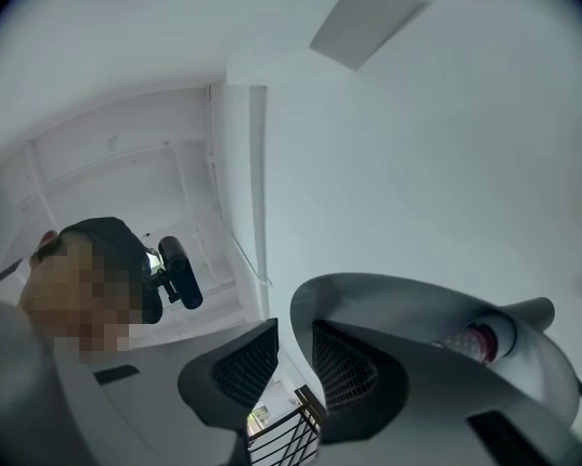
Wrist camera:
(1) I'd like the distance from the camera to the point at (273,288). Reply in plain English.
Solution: Roughly 1147 mm.
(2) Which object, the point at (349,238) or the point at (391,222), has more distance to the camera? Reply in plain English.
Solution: The point at (349,238), I'd say.
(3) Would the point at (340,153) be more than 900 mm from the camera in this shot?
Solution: no
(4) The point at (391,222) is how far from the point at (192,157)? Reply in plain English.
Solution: I get 1634 mm.
